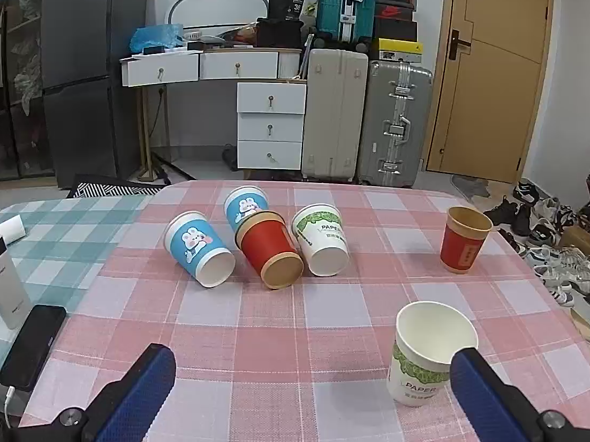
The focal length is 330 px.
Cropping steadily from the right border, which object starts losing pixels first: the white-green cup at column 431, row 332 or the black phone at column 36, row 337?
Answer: the white-green cup
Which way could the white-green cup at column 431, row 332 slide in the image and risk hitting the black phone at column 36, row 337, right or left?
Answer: left
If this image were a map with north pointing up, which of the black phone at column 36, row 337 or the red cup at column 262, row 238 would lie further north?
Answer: the red cup
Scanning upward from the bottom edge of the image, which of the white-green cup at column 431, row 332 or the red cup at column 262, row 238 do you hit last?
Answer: the red cup
